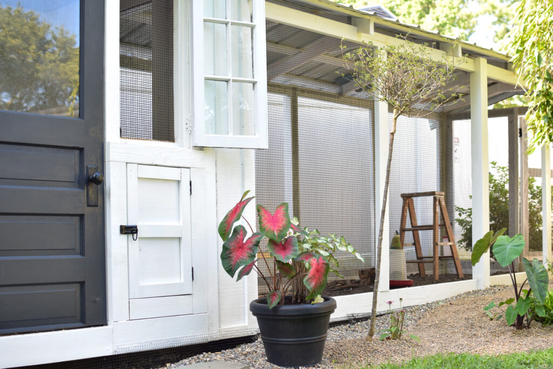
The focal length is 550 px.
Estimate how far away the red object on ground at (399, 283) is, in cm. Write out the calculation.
Edge pixels: (389, 284), (413, 283)
Actual span ≈ 22.2 cm
Span in the image = √((413 - 389)² + (284 - 283)²) = 24 px
Distance from the camera = focal length × actual span / span in the image = 550 × 22.2 / 24 = 508.8 cm
